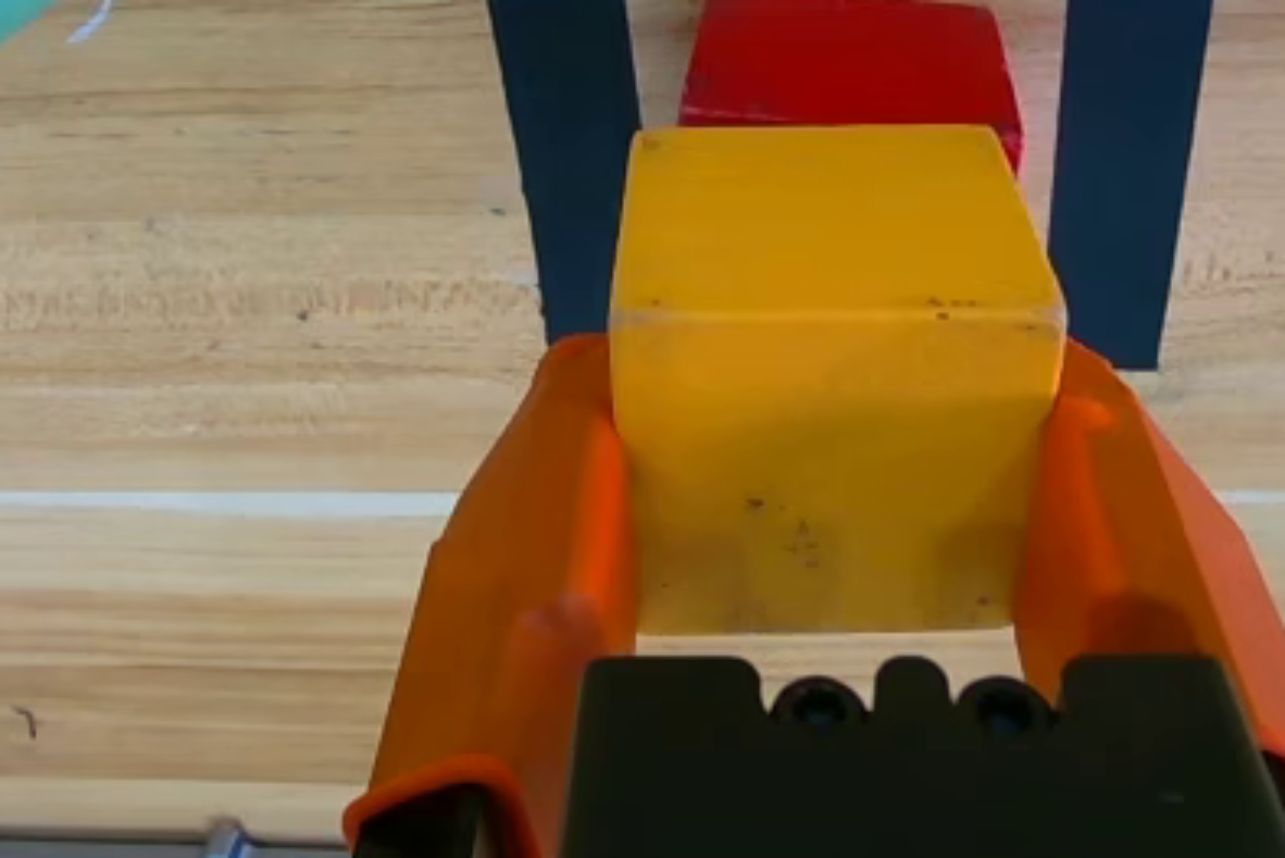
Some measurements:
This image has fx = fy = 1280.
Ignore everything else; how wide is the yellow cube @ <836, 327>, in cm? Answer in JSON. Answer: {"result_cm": 4.1}
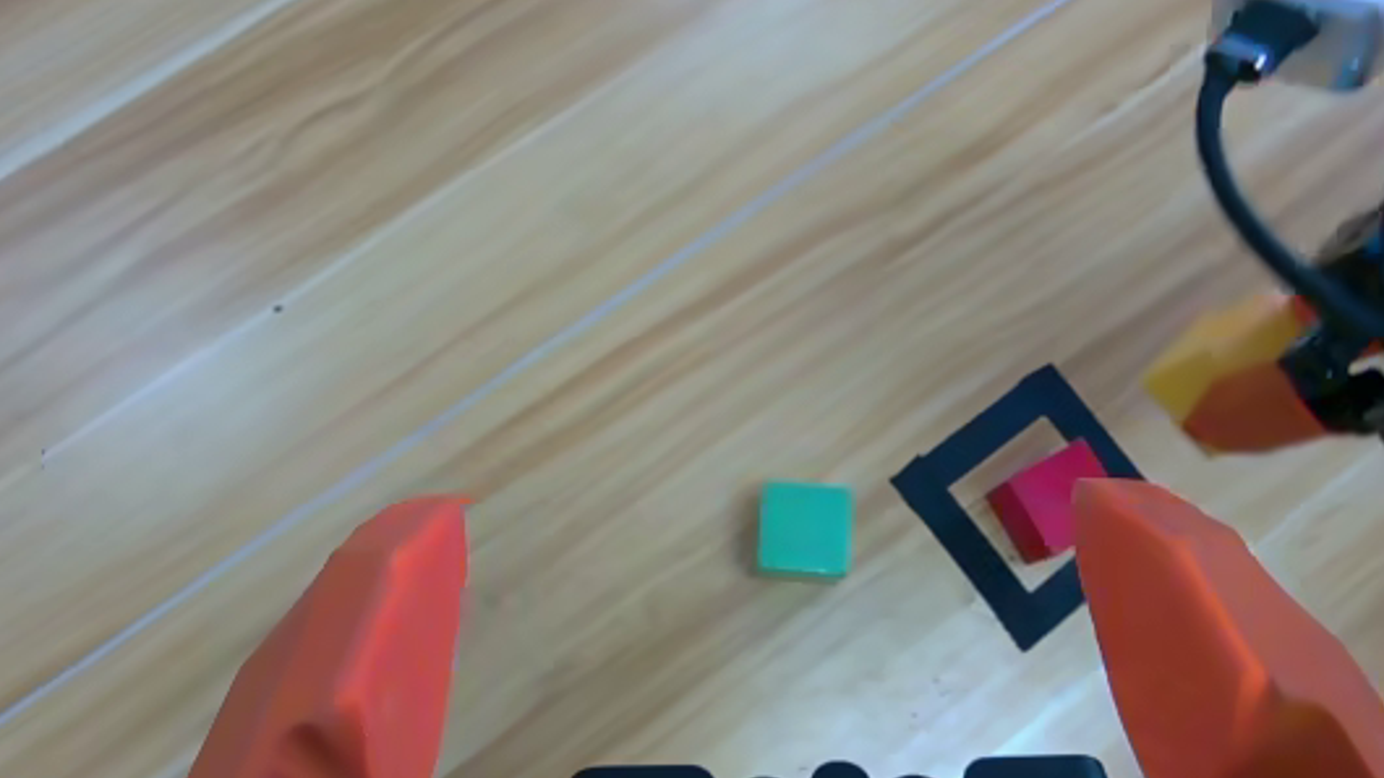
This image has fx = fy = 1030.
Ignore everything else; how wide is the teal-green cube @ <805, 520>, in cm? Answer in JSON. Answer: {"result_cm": 3.9}
